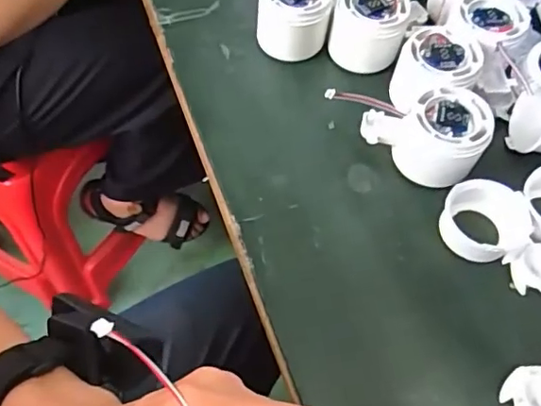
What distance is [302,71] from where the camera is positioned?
1.537ft

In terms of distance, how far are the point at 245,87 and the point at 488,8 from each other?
201 mm

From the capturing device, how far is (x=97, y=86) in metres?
0.657

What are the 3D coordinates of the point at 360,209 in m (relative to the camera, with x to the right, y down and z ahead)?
(0.063, 0.005, 0.403)

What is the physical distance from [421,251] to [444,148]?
0.235ft

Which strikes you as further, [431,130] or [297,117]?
[297,117]

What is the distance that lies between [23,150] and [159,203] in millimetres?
326

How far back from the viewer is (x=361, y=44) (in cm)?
44.5

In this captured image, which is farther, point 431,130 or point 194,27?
point 194,27

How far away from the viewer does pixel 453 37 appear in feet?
1.425

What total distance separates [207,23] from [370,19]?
14.7 centimetres

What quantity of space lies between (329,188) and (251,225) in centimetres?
6.4

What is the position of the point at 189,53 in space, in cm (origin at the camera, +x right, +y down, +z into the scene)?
(-7.3, -13.1, 48.1)

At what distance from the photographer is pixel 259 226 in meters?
0.393

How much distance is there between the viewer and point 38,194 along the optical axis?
80.0 centimetres

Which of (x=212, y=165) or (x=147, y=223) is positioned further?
(x=147, y=223)

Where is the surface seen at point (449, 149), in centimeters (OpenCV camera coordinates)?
(11.9, -3.6, 38.4)

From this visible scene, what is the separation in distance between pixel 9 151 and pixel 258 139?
16.04 inches

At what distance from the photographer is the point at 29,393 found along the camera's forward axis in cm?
24.8

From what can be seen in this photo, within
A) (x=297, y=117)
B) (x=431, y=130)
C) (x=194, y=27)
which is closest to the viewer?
(x=431, y=130)

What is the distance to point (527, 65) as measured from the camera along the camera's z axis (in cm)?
46.1

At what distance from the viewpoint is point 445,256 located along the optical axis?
1.279 ft

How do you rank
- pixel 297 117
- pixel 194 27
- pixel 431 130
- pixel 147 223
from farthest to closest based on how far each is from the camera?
pixel 147 223
pixel 194 27
pixel 297 117
pixel 431 130
